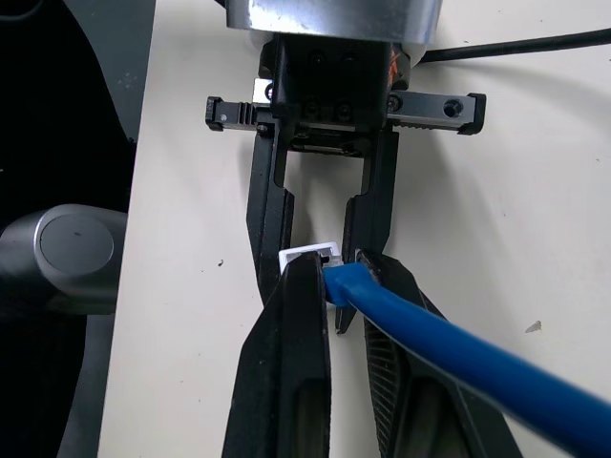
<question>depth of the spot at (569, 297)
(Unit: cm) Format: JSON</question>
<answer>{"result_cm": 15.5}</answer>
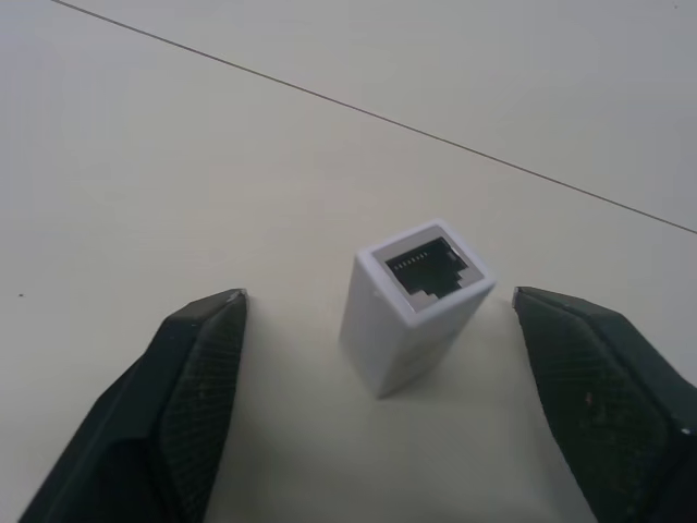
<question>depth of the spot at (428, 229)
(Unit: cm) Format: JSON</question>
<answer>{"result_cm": 8.5}</answer>
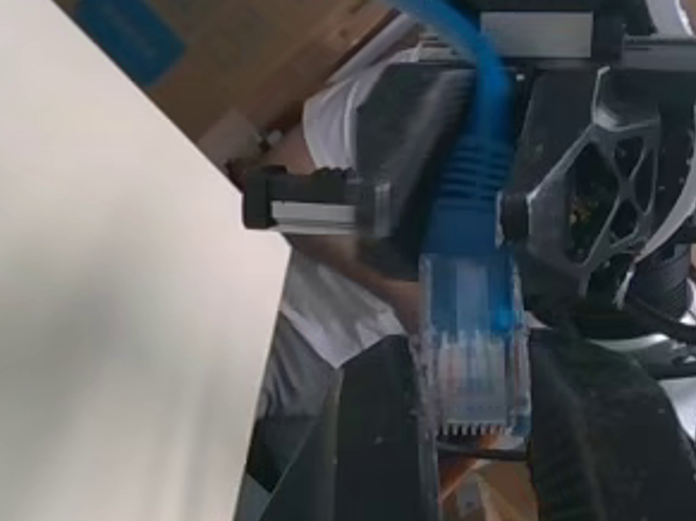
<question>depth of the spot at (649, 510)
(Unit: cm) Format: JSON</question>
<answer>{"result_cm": 6.6}</answer>
